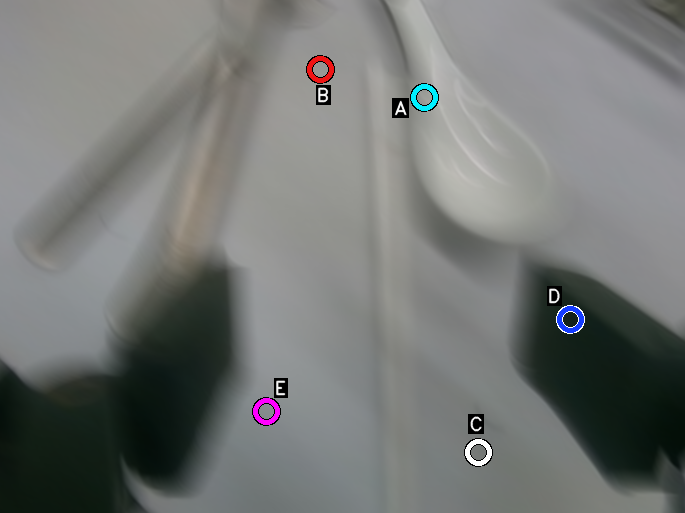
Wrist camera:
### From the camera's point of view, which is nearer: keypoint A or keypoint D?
keypoint D

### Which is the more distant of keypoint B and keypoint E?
keypoint B

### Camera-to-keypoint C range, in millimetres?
roughly 156mm

